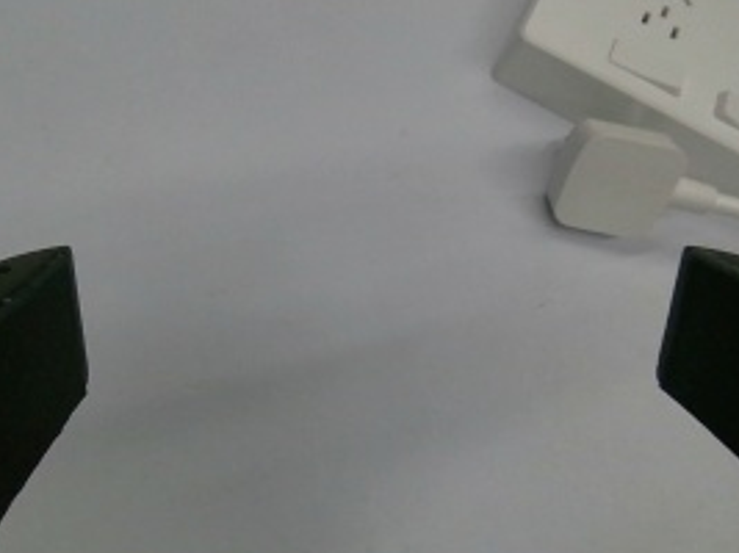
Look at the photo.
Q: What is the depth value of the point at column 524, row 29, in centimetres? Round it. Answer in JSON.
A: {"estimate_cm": 23}
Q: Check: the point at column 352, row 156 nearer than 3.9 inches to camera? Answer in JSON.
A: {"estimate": false}
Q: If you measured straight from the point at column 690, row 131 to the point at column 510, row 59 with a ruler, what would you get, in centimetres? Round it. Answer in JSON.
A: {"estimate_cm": 7}
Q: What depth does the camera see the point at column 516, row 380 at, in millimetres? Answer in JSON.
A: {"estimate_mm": 196}
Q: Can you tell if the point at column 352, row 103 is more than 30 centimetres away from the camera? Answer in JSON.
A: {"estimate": false}
